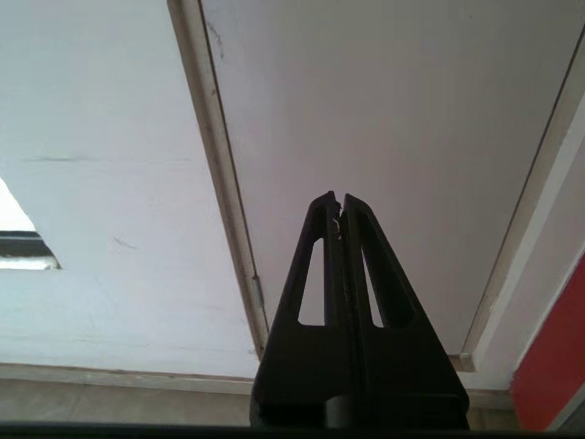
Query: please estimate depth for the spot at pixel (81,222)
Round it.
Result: Approx. 78cm.
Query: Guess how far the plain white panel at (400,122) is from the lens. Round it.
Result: Approx. 61cm.
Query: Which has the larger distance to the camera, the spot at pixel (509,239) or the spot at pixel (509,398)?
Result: The spot at pixel (509,398).
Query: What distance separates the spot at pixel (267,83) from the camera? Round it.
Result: Approx. 59cm.
